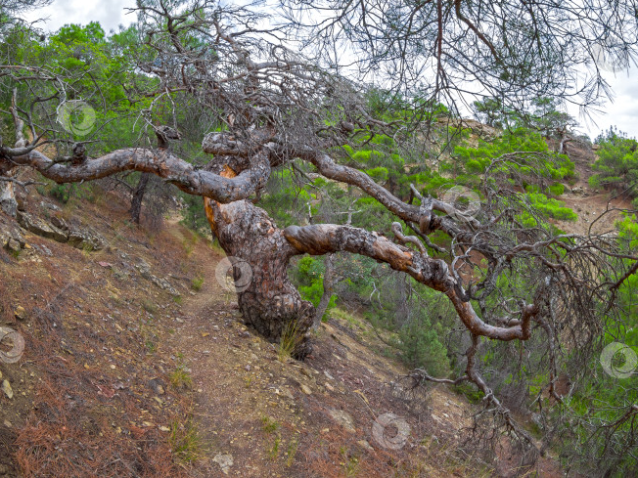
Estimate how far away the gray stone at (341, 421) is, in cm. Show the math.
Edge pixels: (328, 411), (355, 431)
True size ≈ 34.7 cm
Size in pixels = √((355 - 328)² + (431 - 411)²) = 34 px
Focal length ≈ 490 px
Depth = focal length × true size / size in pixels = 490 × 34.7 / 34 = 500.1 cm
